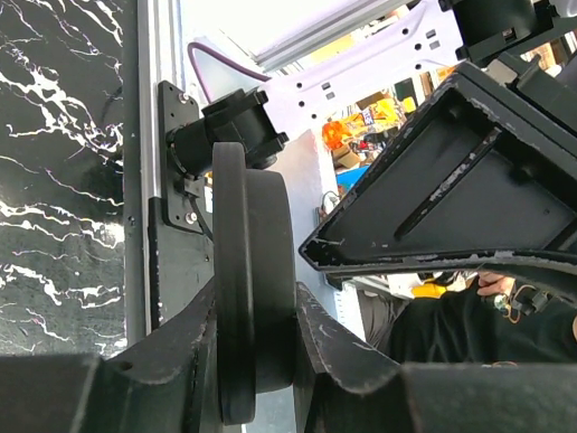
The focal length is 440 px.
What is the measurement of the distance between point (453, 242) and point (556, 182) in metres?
0.036

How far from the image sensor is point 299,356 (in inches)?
4.15

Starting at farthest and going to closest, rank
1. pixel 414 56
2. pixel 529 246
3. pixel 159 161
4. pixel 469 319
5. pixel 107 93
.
pixel 469 319 > pixel 159 161 > pixel 107 93 > pixel 414 56 > pixel 529 246

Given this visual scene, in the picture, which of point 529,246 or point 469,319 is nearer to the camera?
point 529,246

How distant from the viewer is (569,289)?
16.8cm

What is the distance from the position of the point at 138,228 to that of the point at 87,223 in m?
0.067

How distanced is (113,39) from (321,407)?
0.550 meters

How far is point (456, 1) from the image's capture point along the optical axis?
0.398m

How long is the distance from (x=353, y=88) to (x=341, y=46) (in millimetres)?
481

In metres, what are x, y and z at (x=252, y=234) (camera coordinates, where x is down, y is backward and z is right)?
(0.005, -0.111, -0.009)

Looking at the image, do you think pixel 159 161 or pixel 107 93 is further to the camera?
pixel 159 161

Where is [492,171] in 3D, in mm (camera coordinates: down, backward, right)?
(-15, -153, 70)

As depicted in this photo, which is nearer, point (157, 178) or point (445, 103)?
point (445, 103)

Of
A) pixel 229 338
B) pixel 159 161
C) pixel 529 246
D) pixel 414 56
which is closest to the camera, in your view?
pixel 229 338

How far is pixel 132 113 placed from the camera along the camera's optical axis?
507mm

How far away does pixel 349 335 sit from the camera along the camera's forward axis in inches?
3.69

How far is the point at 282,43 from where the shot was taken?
82.6 cm

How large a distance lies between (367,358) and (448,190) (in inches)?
3.68

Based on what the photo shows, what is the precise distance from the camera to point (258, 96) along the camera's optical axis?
45.4cm

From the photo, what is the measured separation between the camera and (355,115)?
1.026 m

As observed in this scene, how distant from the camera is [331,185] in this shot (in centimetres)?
102.4

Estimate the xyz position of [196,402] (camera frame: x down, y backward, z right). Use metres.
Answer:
(0.028, -0.065, -0.014)

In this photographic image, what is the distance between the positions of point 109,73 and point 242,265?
467mm
